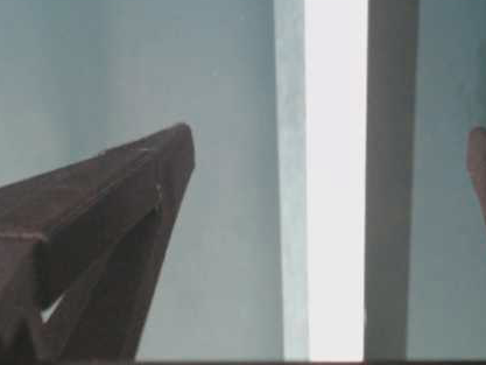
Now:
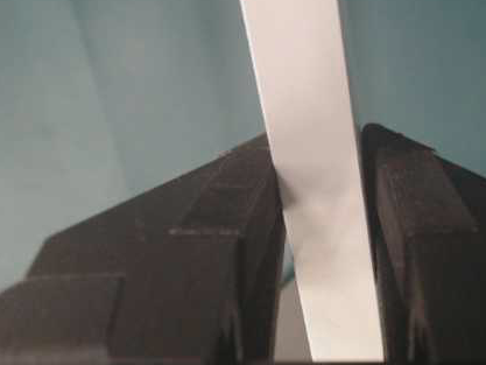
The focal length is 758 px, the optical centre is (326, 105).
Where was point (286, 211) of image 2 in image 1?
moved
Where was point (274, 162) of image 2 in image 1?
moved
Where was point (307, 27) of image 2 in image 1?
moved
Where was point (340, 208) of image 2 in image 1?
moved
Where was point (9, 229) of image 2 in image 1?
out of view
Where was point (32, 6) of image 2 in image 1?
out of view
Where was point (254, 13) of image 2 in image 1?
moved
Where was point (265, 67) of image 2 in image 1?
moved
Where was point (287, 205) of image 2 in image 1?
moved
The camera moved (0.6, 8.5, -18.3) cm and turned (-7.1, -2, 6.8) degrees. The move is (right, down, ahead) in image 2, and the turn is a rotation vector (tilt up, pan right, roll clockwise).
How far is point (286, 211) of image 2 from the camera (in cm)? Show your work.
Match in image 1: it moved, so can't triangulate
Estimated depth ≈ 13.3 cm
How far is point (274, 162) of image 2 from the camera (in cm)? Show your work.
Match in image 1: it moved, so can't triangulate
Estimated depth ≈ 12.9 cm
